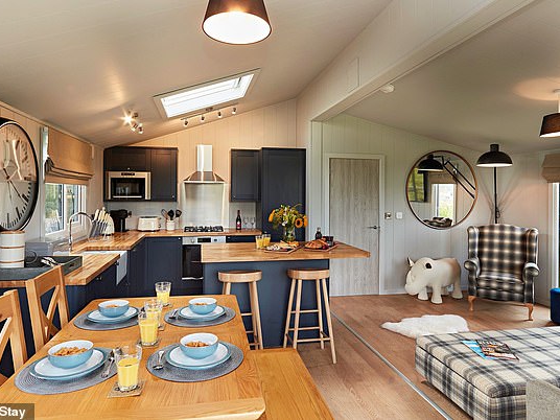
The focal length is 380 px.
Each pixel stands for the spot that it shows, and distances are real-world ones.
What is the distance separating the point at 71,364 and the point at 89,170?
3.64 m

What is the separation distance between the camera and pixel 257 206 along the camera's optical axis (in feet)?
19.5

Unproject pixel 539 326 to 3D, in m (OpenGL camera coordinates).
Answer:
(2.91, -1.30, -4.33)

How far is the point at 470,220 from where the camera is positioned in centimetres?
601

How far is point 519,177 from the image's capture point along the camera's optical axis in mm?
5594

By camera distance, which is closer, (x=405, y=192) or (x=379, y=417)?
(x=379, y=417)

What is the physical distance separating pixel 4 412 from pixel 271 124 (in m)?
5.37

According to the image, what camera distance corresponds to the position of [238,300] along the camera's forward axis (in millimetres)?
3465

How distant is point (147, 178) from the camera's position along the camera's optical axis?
5.47 m

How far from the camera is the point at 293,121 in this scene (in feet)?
20.1

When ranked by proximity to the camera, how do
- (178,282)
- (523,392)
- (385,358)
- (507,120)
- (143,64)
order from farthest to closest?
(178,282) > (507,120) > (385,358) > (143,64) > (523,392)

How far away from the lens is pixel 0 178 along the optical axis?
2.52 metres

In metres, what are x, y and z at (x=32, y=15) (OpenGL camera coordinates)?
(-1.12, 0.89, -1.73)

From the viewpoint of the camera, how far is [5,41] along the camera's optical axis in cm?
187

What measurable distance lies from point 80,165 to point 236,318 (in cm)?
308

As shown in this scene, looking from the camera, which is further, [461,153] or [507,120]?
[461,153]

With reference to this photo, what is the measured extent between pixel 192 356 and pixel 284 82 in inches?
160

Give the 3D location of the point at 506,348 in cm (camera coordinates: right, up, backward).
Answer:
(160, -98, -274)

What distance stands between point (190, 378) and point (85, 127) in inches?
136

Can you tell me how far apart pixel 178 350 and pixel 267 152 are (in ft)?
13.3

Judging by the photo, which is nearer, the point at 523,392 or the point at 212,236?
the point at 523,392

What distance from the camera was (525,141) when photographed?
5012mm

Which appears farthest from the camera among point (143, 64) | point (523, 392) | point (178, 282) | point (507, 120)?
point (178, 282)
